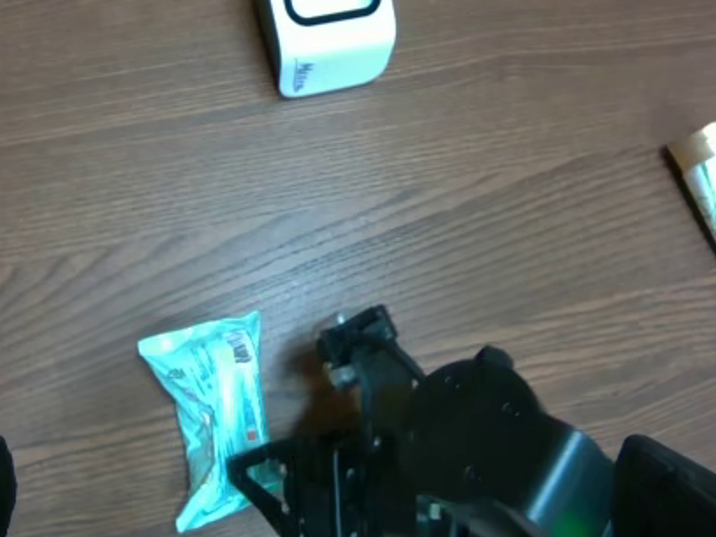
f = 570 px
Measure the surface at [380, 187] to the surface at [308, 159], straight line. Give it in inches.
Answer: The distance is about 2.4 inches.
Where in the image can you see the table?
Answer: [328, 168]
